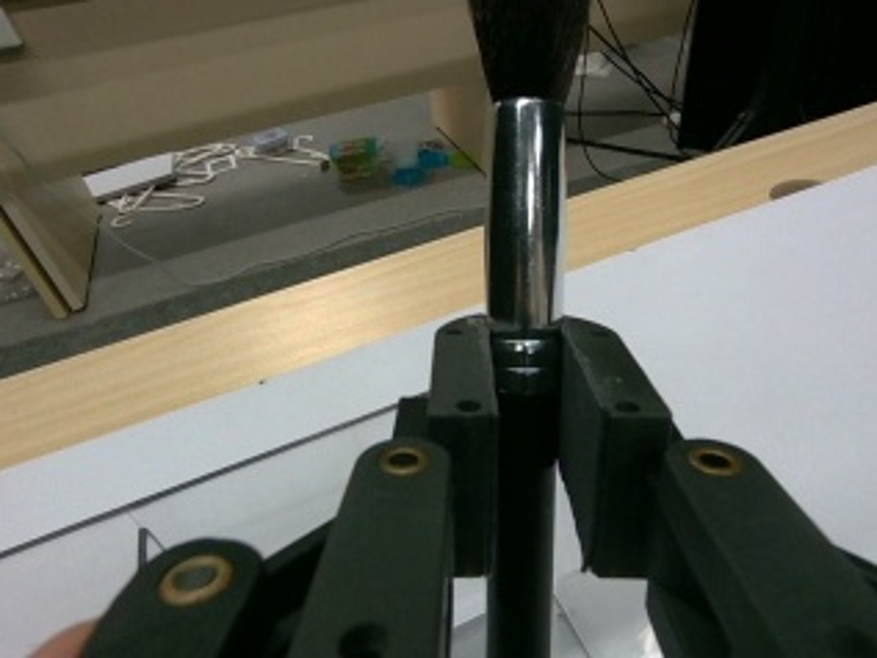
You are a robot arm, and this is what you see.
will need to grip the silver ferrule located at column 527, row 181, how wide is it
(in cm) Best guess: 1.1 cm.
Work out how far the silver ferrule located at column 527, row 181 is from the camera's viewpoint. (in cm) About 9.2 cm.
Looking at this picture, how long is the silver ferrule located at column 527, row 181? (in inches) It's 1.5 in long.
